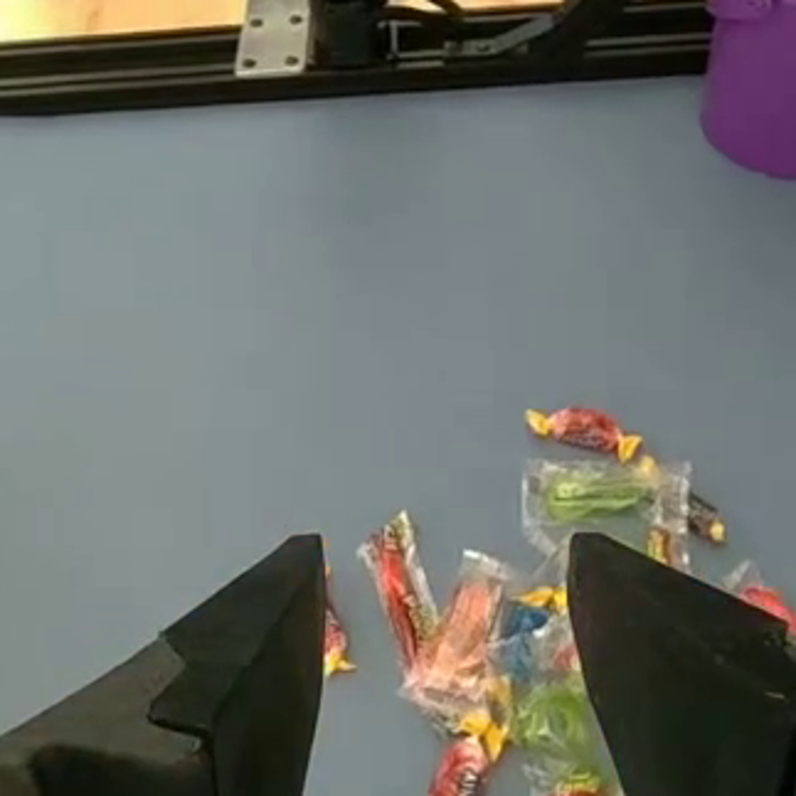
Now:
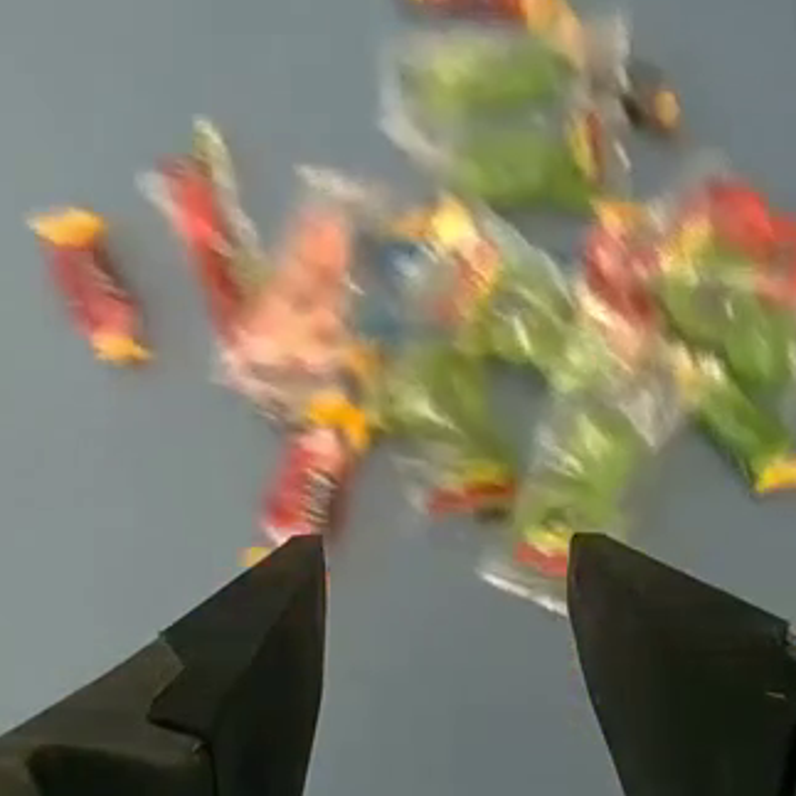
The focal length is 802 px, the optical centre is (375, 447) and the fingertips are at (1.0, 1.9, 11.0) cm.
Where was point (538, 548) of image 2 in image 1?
out of view
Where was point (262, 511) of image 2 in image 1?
[428, 795]
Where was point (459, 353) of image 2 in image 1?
[569, 694]
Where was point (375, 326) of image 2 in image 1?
[511, 667]
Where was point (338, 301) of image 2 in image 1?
[486, 648]
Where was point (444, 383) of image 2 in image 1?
[559, 714]
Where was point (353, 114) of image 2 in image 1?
[502, 514]
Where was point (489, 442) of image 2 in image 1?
[588, 762]
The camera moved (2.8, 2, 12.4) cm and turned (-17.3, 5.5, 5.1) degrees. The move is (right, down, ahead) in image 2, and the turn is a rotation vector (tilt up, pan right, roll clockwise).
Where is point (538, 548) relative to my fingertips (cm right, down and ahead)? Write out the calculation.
Match in image 1: out of view, so can't triangulate
Depth by eye ≈ 21.7 cm
Right of the camera = (x - centre x) × depth / focal length = (538 - 375) × 21.7 / 802 = 4.4 cm
Down from the camera = (y - centre y) × depth / focal length = (548 - 447) × 21.7 / 802 = 2.7 cm
From the fingertips = (right, down, depth) - fingertips = (4.4, 2.7, 21.7) - (1.0, 1.9, 11.0) = (3.4, 0.8, 10.7) cm
If I closed now, would that point be between the fingertips? no
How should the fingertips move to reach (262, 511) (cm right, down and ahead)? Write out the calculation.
Match in image 1: (428, 795)
Lens distortion: small
Corrected for the turn = (428, 795) rotated by (17.3, -5.5, -5.1) degrees = (367, 531)
Shift in x = 367 - 262 = 105 px
Pixels from centre = 367 - 375 = -8 px
Depth = (focal length × move right - pixels from centre × move ahead) / shift = (802 × 2.8 - (-8) × 12.4) / 105 = (2245.6 - (-99.2)) / 105 = 2344.8 / 105 = 22.3 cm
Right of the camera = (x - centre x) × depth / focal length = (262 - 375) × 22.3 / 802 = -3.1 cm
Down from the camera = (y - centre y) × depth / focal length = (511 - 447) × 22.3 / 802 = 1.8 cm
From the fingertips = (right, down, depth) - fingertips = (-3.1, 1.8, 22.3) - (1.0, 1.9, 11.0) = (-4.1, -0.1, 11.3) cm
If I closed now, would that point be between the fingertips? no
